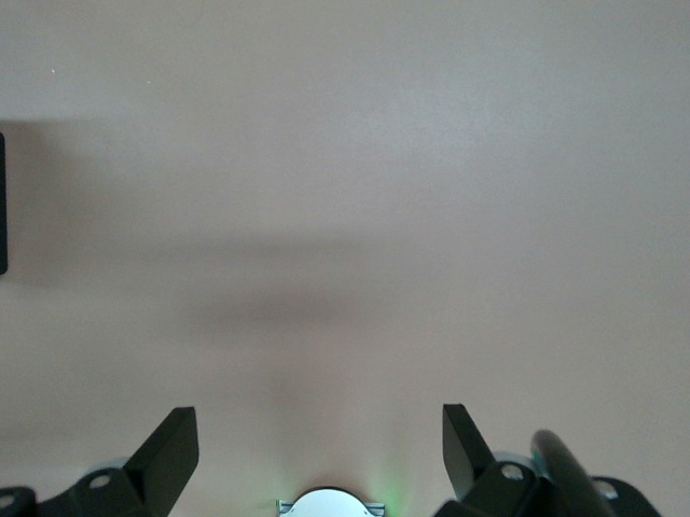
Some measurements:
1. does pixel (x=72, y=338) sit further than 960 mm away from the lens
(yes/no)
No.
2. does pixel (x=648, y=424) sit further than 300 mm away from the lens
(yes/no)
Yes.
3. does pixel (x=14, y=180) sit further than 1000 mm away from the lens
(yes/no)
No.
